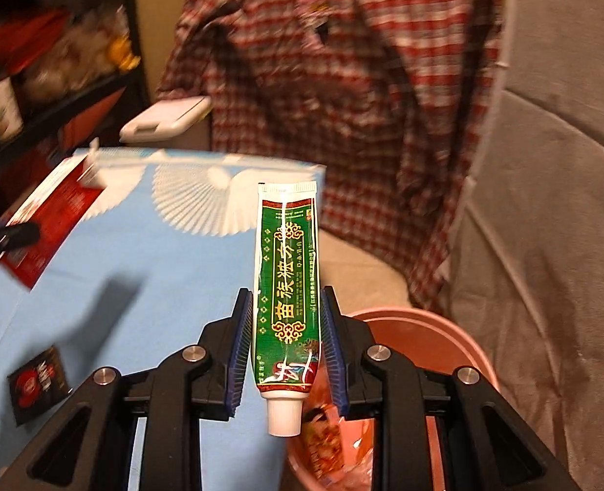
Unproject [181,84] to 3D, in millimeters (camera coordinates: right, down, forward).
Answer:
(-344, -459, 720)

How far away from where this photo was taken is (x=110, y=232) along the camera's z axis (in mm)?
373

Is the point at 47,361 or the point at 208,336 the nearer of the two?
the point at 208,336

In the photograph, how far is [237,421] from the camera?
205 millimetres

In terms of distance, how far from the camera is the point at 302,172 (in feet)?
1.59

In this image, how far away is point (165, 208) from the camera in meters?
0.42

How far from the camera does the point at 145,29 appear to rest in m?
0.61

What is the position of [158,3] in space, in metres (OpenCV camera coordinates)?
(-0.394, -0.669, 0.559)

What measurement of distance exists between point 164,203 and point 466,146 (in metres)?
0.50

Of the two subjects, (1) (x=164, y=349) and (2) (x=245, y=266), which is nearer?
(1) (x=164, y=349)

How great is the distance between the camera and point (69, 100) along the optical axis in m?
0.47

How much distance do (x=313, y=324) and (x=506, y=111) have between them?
1.268 ft

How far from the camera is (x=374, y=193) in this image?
2.302ft

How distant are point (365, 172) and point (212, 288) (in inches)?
19.82

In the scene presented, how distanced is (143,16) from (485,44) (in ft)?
2.82

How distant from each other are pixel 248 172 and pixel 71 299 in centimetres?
33.3

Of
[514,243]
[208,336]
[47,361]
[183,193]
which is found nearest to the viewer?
[208,336]

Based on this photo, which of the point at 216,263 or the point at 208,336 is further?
the point at 216,263

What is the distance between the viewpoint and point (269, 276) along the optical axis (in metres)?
0.12

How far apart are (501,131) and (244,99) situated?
0.67 metres

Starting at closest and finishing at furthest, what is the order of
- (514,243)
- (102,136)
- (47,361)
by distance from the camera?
(47,361) < (514,243) < (102,136)

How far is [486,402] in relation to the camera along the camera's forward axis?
0.183ft

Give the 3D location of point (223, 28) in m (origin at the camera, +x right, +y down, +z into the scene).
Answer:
(-0.192, -0.541, 0.587)
